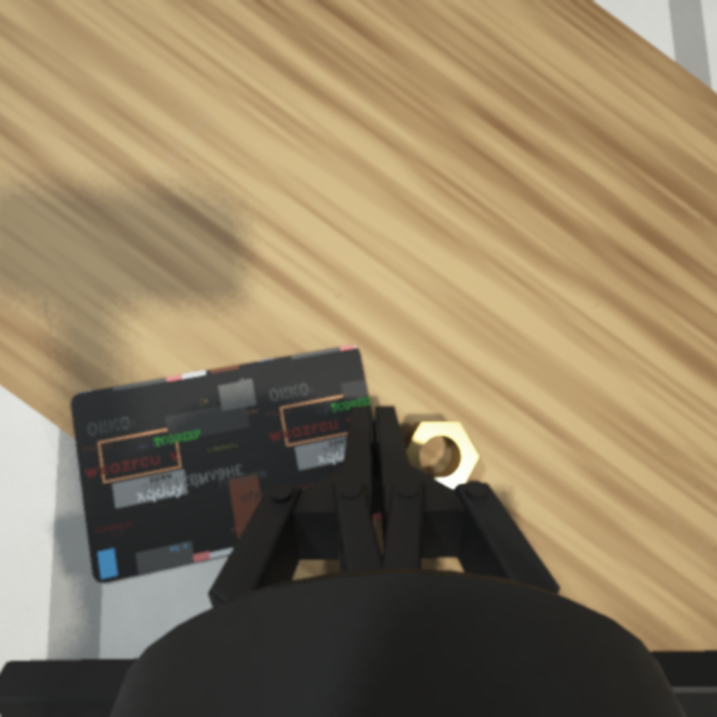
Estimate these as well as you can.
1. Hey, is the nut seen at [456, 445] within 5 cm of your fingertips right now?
Yep
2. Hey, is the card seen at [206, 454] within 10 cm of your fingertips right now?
Yep
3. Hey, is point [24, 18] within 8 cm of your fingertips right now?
Nope
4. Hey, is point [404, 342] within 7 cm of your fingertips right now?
Yep
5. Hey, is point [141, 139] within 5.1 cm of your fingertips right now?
Nope
